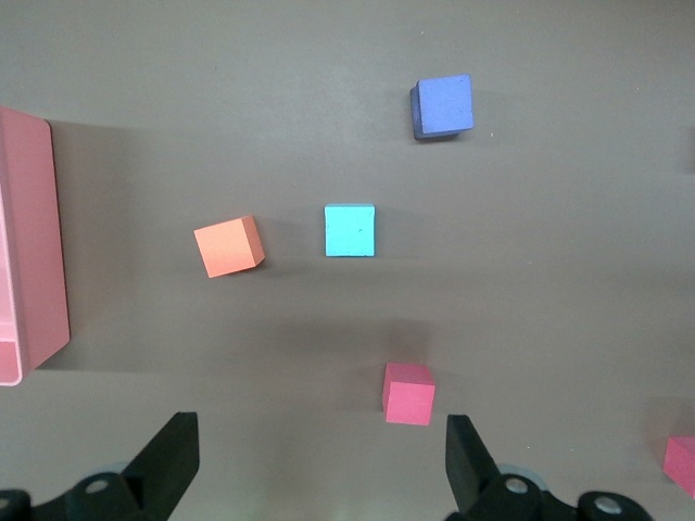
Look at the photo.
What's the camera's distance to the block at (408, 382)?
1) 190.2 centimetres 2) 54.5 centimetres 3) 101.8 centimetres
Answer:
2
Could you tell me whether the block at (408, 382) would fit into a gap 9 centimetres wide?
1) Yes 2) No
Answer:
1
